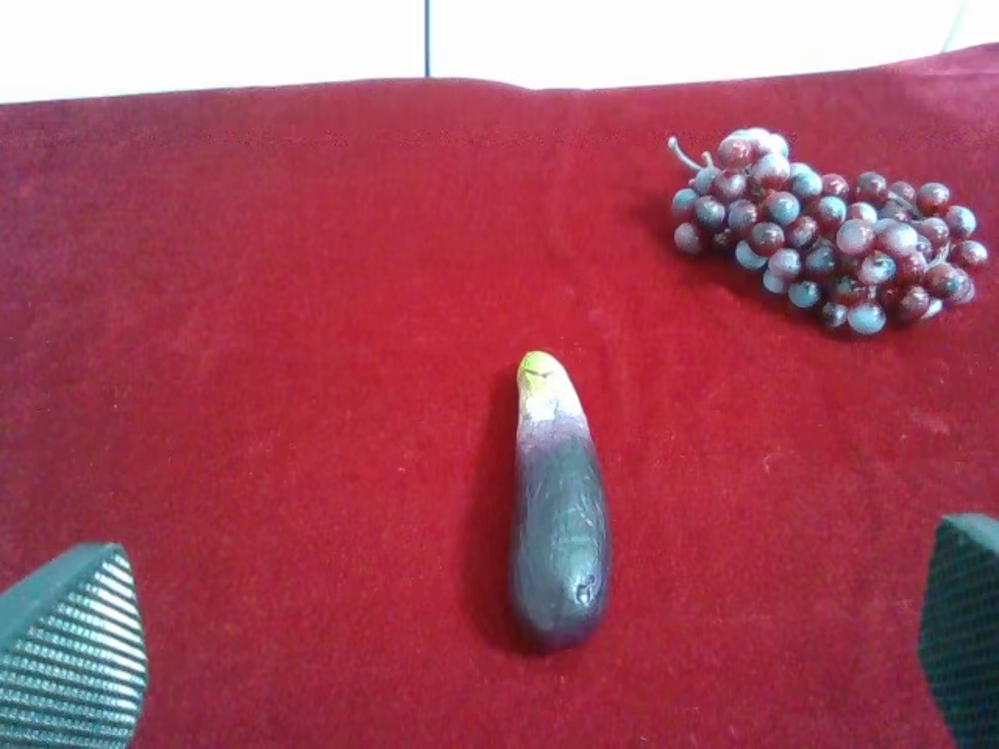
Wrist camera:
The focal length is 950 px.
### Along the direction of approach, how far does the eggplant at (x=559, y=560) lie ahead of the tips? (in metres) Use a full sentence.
The remaining forward travel before the fingers are even with the eggplant at (x=559, y=560) is 0.222 m.

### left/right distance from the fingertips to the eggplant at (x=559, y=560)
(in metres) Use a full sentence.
To be in line with the eggplant at (x=559, y=560), the fingertips should slide 0.021 m to the right.

